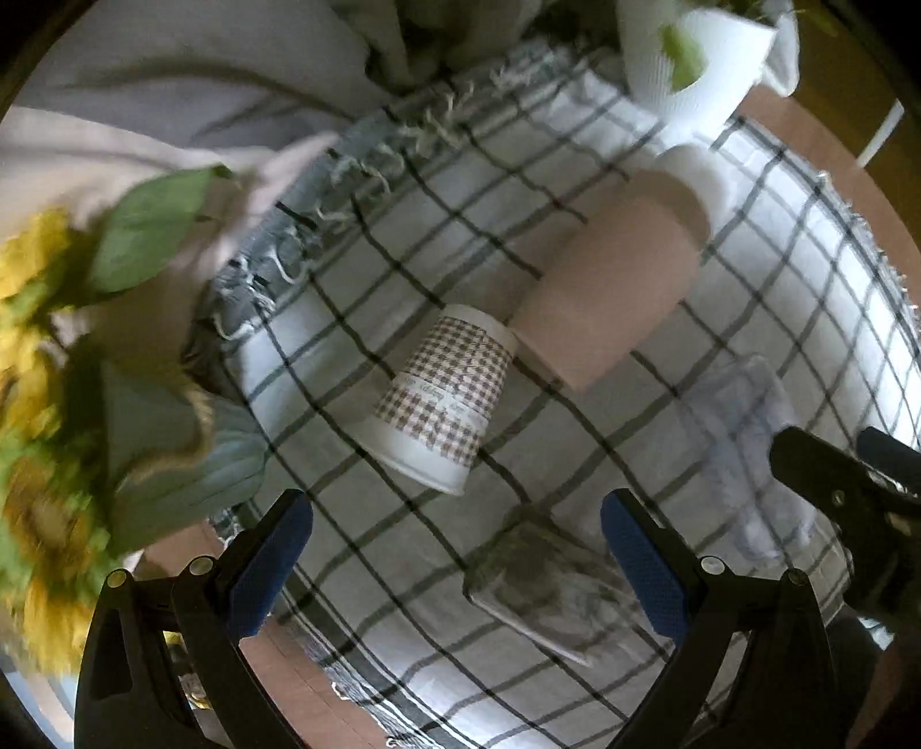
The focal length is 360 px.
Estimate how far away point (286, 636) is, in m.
0.26
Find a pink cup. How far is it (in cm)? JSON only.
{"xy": [611, 288], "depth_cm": 16.2}
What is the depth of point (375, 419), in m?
0.18
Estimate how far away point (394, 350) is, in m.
0.25
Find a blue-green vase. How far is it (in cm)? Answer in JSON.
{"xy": [162, 443], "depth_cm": 15.4}
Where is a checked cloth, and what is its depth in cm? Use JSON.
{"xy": [369, 277], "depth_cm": 26.7}
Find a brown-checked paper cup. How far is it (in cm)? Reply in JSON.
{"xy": [444, 398], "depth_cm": 17.9}
